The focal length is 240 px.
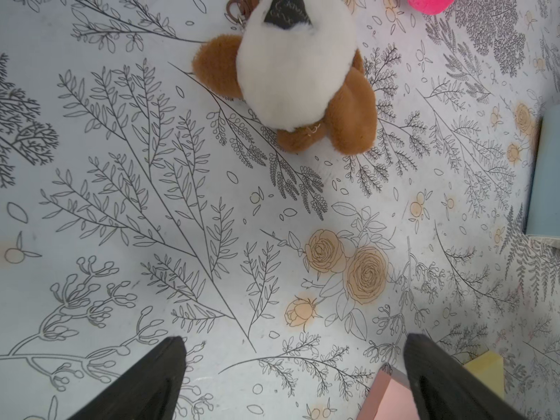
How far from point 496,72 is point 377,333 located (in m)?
0.252

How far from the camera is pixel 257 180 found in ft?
0.456

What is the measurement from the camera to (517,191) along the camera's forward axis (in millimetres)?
231

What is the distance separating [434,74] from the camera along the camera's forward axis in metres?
0.188

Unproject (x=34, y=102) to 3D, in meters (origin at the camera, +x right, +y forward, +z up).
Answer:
(-0.104, 0.106, 0.043)

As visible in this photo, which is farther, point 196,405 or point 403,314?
point 403,314

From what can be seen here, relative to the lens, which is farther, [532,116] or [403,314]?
[532,116]

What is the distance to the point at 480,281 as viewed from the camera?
0.211 metres

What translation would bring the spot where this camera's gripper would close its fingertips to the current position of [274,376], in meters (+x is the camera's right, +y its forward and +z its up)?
(-0.008, 0.048, -0.043)

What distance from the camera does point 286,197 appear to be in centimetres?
14.5

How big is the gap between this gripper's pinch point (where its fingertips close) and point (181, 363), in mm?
45

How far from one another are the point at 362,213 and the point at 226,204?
0.307 ft

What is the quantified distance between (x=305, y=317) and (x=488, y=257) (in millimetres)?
193

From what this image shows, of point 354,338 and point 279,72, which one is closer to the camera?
point 279,72

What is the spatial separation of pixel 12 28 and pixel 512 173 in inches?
14.54

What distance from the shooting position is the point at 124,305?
117 millimetres

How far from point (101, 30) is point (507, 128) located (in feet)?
1.069

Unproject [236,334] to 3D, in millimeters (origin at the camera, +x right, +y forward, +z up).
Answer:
(-24, 135, -66)

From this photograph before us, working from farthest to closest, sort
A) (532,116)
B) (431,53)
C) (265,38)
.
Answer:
(532,116), (431,53), (265,38)

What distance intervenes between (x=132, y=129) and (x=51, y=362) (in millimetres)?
103

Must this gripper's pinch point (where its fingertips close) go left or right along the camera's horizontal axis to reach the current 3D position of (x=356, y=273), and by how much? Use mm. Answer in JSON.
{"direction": "right", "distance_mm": 49}

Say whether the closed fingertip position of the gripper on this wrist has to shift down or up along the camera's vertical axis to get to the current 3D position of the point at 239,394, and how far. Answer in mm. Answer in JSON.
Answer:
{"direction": "down", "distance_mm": 48}

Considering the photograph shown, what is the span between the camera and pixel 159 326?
0.401 ft

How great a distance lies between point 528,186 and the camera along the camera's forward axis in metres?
0.238

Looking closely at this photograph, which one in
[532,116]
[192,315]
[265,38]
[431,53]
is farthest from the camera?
[532,116]

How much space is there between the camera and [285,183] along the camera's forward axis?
0.145 m

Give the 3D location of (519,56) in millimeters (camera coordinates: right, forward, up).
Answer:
(243, 229, 146)
